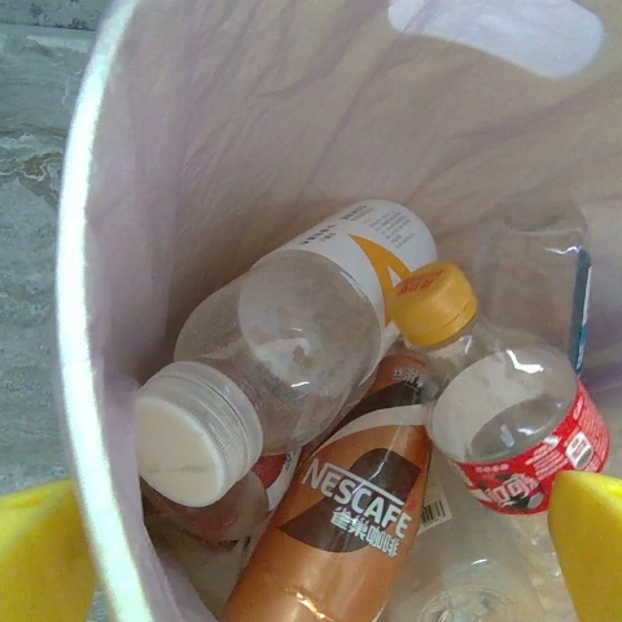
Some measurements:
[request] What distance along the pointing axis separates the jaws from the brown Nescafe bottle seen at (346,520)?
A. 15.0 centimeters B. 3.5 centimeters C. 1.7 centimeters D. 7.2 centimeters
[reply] D.
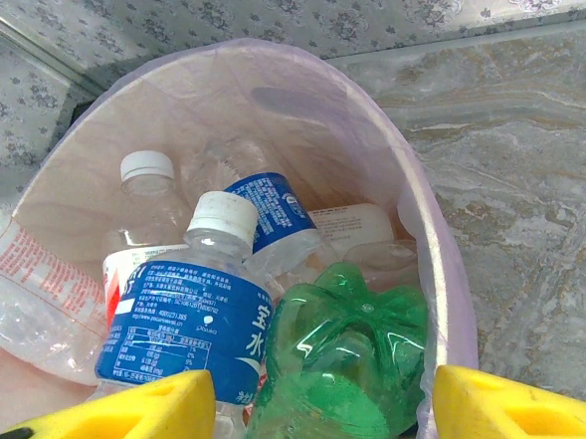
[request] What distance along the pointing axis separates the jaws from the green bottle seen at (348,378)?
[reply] 1.9 centimeters
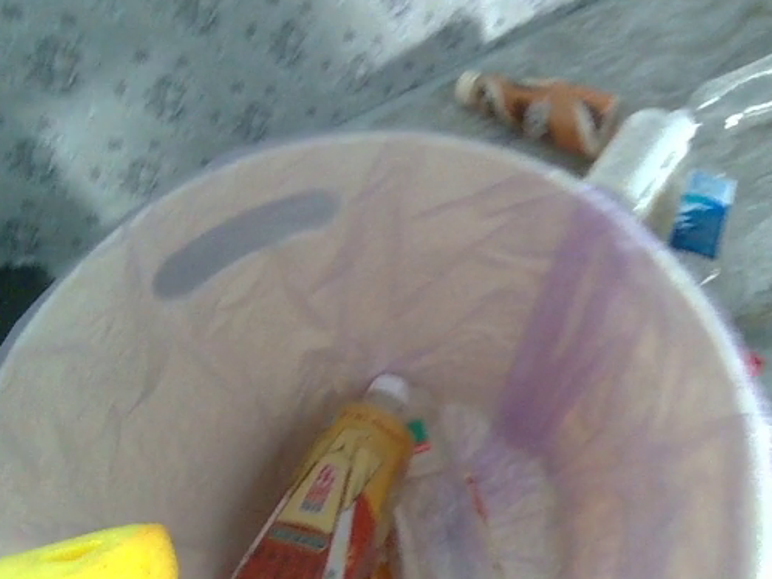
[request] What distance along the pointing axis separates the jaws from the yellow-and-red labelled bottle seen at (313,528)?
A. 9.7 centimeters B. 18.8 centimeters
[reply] B.
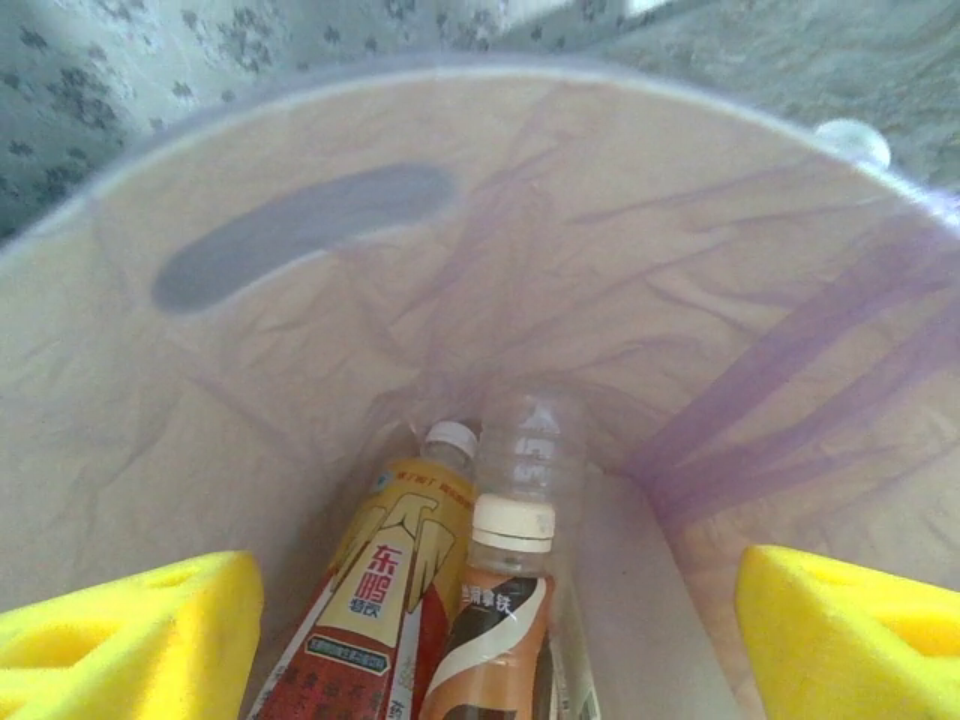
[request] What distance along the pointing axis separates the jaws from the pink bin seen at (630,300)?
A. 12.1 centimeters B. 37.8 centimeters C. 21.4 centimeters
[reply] A.
